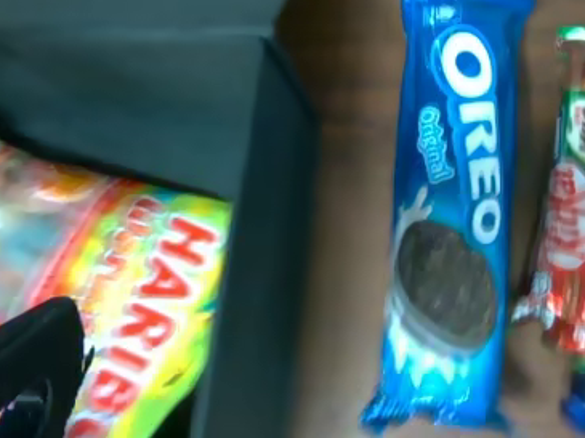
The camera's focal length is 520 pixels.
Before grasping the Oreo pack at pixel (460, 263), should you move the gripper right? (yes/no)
yes
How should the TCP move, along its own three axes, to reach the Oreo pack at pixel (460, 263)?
46 mm right, 42 mm down and 77 mm forward
